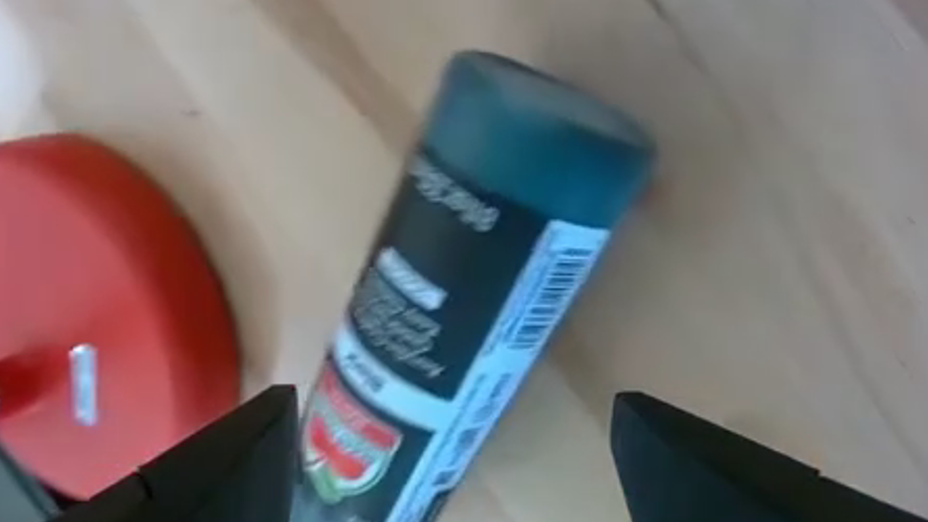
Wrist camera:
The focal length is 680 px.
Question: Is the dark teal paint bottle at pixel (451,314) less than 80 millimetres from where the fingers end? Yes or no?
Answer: Yes

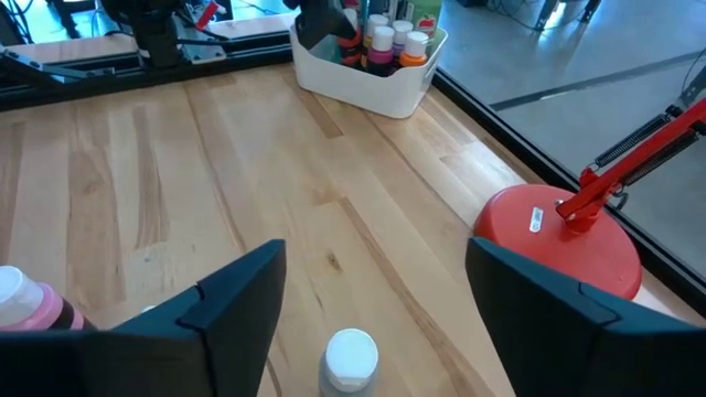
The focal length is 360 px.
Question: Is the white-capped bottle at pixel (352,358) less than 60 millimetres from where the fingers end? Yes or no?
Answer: No

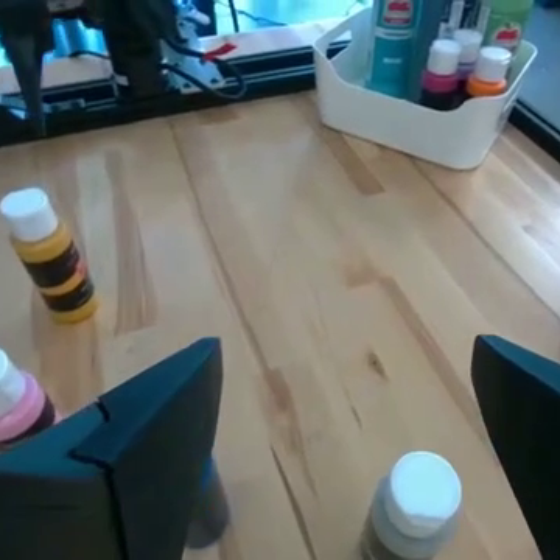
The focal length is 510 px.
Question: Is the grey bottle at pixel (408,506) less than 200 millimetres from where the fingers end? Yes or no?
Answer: Yes

